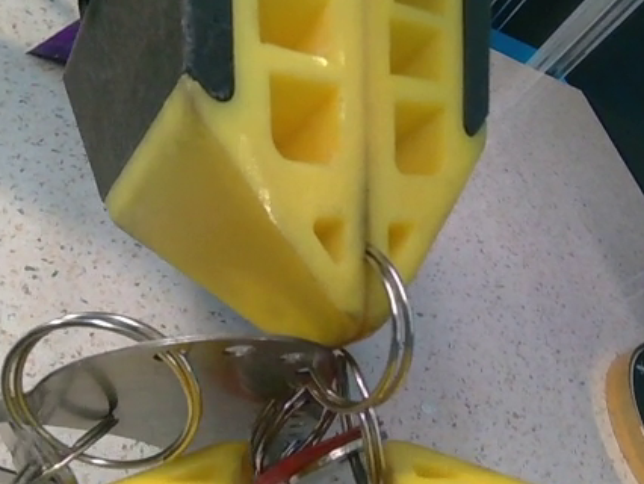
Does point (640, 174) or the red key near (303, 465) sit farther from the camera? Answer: I'd go with point (640, 174).
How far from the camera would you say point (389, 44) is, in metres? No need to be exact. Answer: Looks like 0.08 m.
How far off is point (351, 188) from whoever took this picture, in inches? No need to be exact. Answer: Around 3 in.
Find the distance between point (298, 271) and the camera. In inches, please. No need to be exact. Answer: 3 in from the camera.
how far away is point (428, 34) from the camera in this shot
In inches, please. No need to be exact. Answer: Looks like 3 in.
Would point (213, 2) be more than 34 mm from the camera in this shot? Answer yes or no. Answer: Yes
